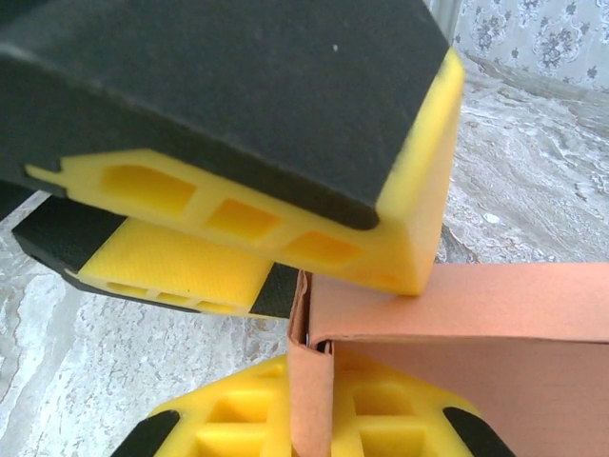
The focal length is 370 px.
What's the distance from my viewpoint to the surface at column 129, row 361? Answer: 6.6 inches
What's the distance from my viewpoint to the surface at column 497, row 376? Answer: 3.5 inches
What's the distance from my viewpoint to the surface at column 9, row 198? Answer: 3.2 inches
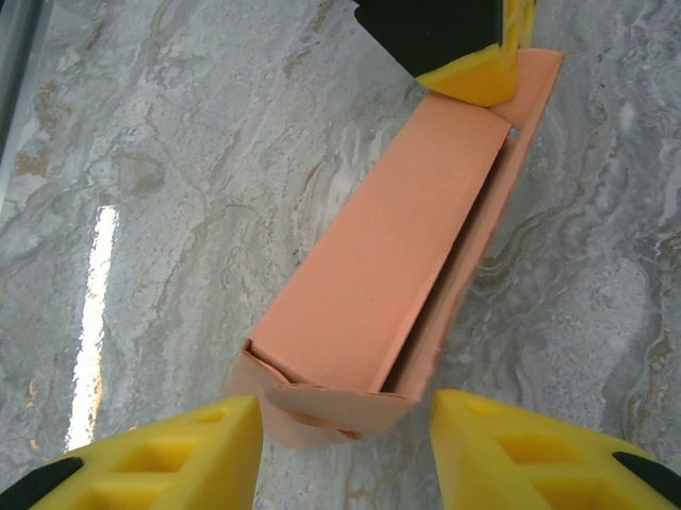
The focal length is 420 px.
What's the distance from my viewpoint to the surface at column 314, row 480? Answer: 8.3 inches
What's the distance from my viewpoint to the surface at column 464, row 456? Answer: 2.8 inches
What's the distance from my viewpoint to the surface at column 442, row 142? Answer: 6.7 inches
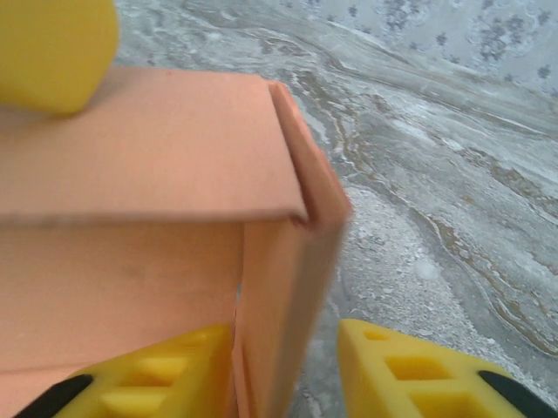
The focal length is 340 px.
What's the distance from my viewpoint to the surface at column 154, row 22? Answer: 13.6 inches
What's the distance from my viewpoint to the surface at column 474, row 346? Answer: 5.6 inches
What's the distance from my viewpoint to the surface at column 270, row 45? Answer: 13.7 inches
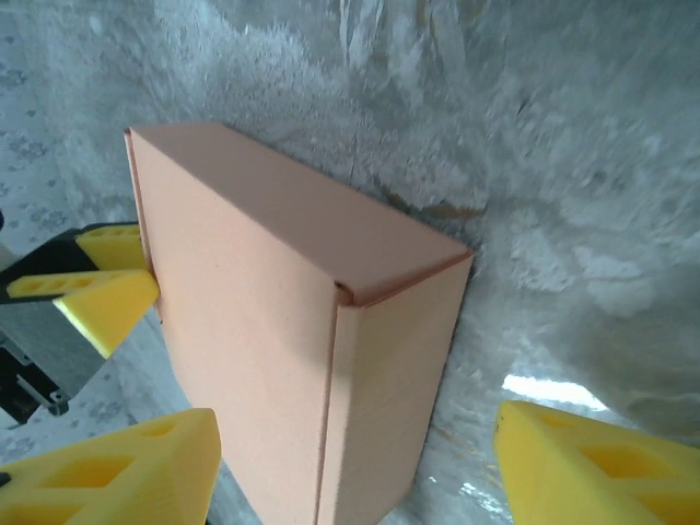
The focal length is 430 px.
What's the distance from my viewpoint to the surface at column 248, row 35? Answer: 6.6 inches
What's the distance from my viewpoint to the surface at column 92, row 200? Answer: 20.4 inches
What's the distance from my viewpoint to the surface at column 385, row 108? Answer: 4.8 inches
